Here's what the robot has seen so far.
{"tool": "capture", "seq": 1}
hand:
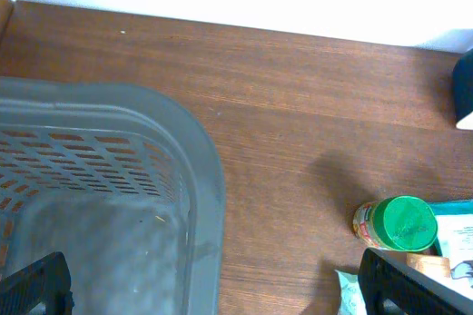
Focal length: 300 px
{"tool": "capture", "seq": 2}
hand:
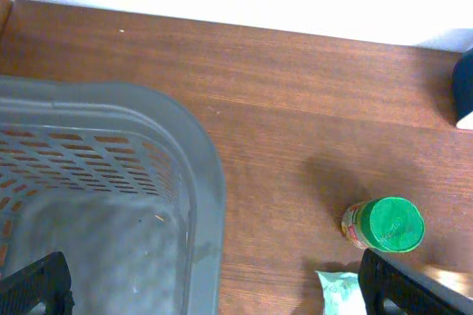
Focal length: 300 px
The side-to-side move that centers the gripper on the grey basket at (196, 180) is 1.1 cm to the left.
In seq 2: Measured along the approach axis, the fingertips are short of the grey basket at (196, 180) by 7.5 cm.
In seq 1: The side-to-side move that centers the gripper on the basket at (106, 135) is 7.4 cm to the left.
